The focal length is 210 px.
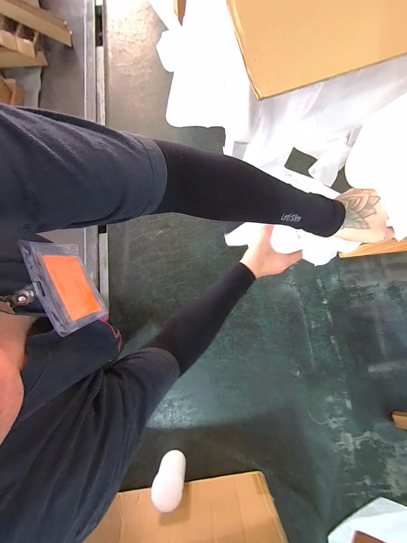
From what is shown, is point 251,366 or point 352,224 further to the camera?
point 251,366

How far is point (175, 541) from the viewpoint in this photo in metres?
0.421

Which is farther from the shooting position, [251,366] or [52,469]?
[251,366]

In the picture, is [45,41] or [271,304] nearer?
[271,304]

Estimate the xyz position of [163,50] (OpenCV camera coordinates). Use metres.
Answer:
(-0.145, -0.805, 0.748)

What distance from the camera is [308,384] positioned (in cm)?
61.3

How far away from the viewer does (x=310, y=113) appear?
0.483m

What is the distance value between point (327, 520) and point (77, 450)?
2.472ft

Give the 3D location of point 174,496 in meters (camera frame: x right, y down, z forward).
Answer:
(-0.063, 0.490, 0.447)

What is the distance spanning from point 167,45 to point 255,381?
3.843ft

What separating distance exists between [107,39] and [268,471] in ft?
5.509

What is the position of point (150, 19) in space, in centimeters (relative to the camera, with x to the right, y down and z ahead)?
(-23.8, -112.5, 91.7)

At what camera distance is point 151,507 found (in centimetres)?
49.1

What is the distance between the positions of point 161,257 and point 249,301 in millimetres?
325

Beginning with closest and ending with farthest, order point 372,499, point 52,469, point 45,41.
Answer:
point 52,469, point 372,499, point 45,41

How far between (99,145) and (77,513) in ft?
0.996

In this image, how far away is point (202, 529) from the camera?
0.431 m

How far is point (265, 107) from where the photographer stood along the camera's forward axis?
0.424 metres

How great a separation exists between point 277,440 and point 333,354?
29.7 centimetres

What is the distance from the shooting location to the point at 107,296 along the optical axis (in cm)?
64.1

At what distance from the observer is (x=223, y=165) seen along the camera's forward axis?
0.833ft

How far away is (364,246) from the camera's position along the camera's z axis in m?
0.619

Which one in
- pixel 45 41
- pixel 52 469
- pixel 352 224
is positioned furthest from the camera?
pixel 45 41
